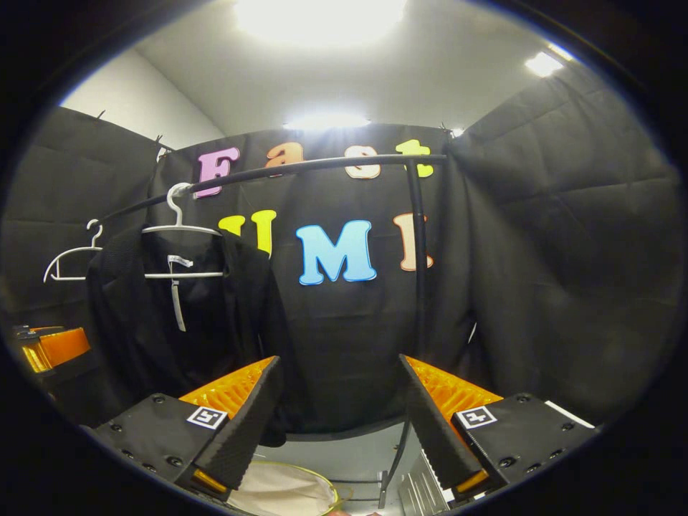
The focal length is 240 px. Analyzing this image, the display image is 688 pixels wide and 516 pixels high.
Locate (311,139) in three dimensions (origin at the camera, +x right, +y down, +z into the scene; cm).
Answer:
(-16.2, -69.2, 103.5)

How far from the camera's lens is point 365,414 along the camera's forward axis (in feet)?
3.25

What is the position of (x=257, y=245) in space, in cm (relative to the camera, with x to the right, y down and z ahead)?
(-38.6, -6.6, 98.8)

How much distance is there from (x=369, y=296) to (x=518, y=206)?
2.445 ft

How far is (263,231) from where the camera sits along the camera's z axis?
992 millimetres

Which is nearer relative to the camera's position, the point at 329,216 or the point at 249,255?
the point at 249,255

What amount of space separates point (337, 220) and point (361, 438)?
1300 mm

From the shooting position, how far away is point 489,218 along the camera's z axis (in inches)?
31.10

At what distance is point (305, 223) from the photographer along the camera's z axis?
100.4 centimetres

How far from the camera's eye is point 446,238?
0.99 meters

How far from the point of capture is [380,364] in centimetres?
99.6

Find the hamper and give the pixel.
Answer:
(282, 491)

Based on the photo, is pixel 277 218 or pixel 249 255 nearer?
pixel 249 255

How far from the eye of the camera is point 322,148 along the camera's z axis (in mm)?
1035

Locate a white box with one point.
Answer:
(418,491)

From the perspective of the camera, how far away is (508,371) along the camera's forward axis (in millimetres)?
602

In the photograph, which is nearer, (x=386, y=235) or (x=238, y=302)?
(x=238, y=302)

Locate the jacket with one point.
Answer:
(167, 322)

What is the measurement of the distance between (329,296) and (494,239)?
0.74m

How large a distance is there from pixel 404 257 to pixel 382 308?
0.908ft
